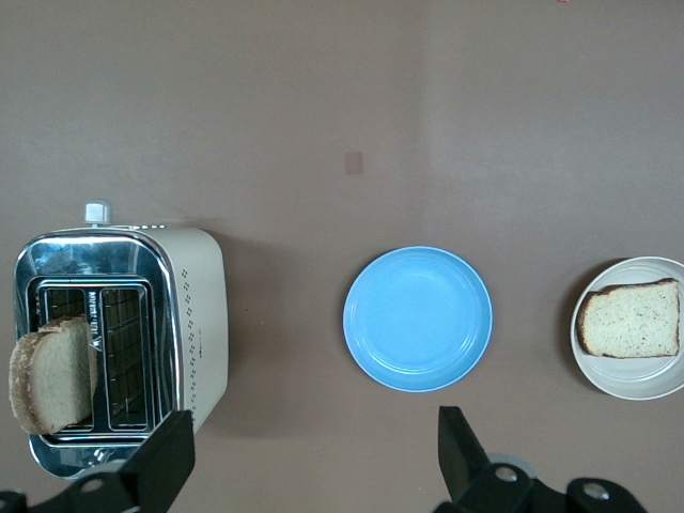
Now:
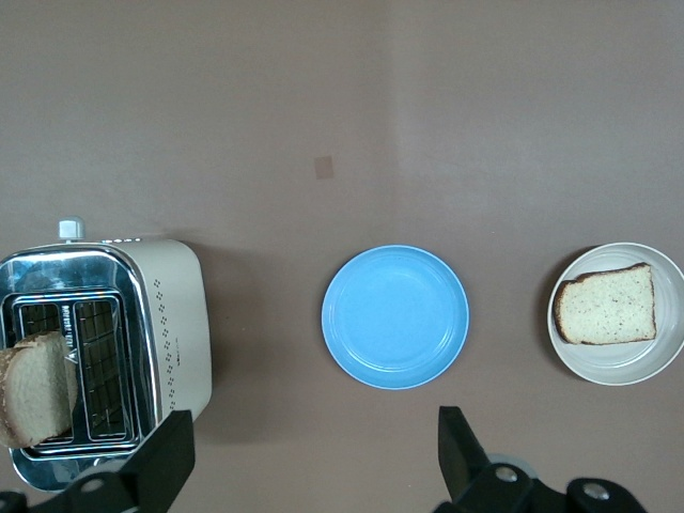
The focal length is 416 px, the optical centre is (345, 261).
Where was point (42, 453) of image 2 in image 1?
[61, 440]
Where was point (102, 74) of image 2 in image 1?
[131, 54]
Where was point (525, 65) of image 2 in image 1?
[564, 70]
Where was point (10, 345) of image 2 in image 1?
[33, 329]
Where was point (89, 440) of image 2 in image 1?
[109, 430]
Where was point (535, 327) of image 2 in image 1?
[558, 337]
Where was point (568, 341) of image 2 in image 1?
[589, 353]
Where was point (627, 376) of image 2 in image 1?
[647, 391]
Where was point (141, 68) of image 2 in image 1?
[172, 51]
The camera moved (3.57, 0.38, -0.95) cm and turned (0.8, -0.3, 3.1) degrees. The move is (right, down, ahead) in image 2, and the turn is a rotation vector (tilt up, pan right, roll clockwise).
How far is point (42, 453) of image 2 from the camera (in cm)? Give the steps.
In image 1: (61, 440)
Lens distortion: small
Corrected for the turn = (61, 440) rotated by (-0.8, 0.3, -3.1) degrees = (73, 461)
Parallax in x = 73 - 42 = 31 px
Pixels from centre = 73 - 345 = -272 px
Depth = (focal length × move right - pixels from centre × move ahead) / parallax = (416 × 3.57 - (-272) × (-0.95)) / 31 = (1485.12 - 258.4) / 31 = 1226.72 / 31 = 39.6 cm
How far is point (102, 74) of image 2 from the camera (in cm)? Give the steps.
In image 1: (131, 54)
Lens distortion: small
Corrected for the turn = (131, 54) rotated by (-0.8, 0.3, -3.1) degrees = (125, 73)
Parallax in x = 125 - 102 = 23 px
Pixels from centre = 125 - 345 = -220 px
Depth = (focal length × move right - pixels from centre × move ahead) / parallax = (416 × 3.57 - (-220) × (-0.95)) / 23 = (1485.12 - 209) / 23 = 1276.12 / 23 = 55.5 cm
